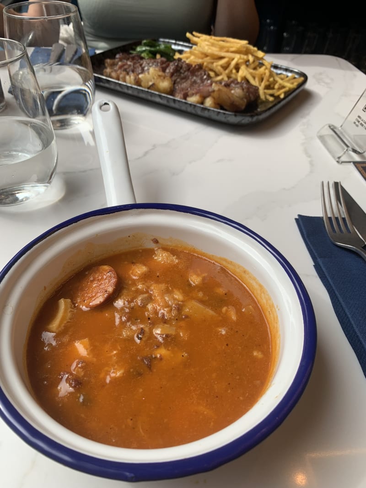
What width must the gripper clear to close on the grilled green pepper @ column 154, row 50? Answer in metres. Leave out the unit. 0.027
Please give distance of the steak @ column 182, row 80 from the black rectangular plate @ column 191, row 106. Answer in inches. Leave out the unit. 3.0
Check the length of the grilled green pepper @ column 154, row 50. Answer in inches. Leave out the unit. 2.8
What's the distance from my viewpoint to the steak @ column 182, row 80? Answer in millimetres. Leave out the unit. 725
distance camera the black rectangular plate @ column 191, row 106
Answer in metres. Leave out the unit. 0.668
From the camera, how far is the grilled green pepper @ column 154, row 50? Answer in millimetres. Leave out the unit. 828
